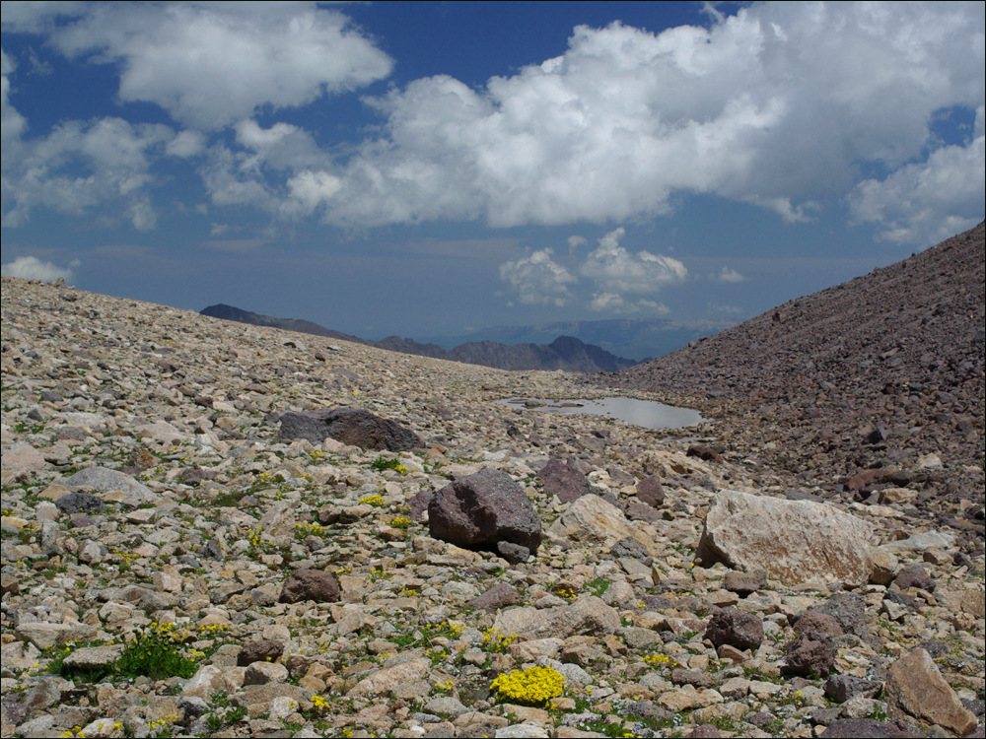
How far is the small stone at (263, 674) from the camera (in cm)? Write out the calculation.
Endpoints: (244, 674), (288, 671)
Real size ≈ 39.8 cm
Size in the image = √((288 - 244)² + (674 - 671)²) = 44 px
Focal length ≈ 670 px
Depth = focal length · real size / size in the image = 670 · 39.8 / 44 = 606.0 cm
